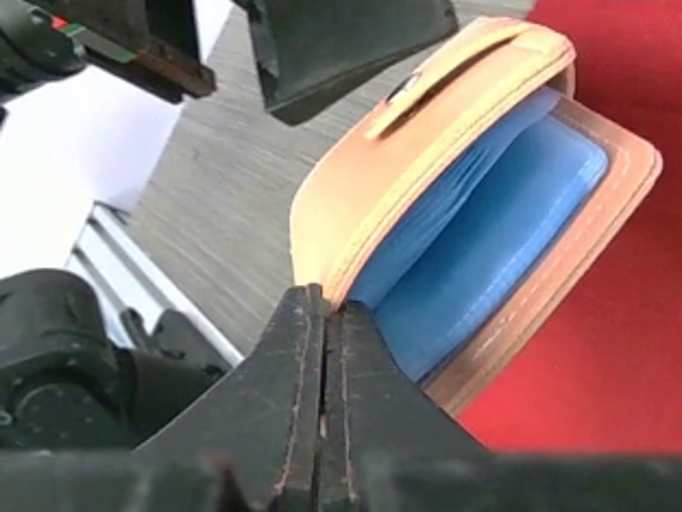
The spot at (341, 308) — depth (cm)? 13.6 centimeters
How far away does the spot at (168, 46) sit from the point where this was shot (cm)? 28.1 centimeters
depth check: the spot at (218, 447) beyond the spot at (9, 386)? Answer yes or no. no
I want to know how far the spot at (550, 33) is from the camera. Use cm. 13.4 centimeters
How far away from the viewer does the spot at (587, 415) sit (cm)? 23.5 centimeters
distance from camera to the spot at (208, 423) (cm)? 9.0 centimeters
